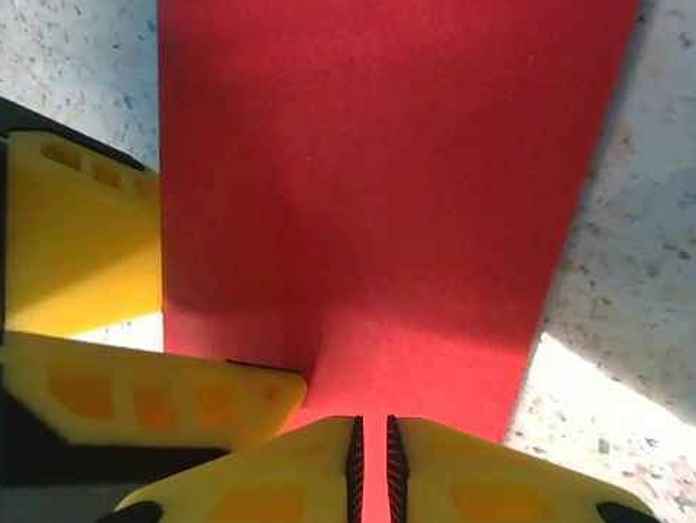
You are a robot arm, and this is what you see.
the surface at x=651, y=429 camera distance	98 millimetres
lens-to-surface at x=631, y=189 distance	89 millimetres
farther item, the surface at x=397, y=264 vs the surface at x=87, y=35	the surface at x=87, y=35
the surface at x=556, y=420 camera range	110 millimetres
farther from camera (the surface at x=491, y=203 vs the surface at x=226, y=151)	the surface at x=226, y=151
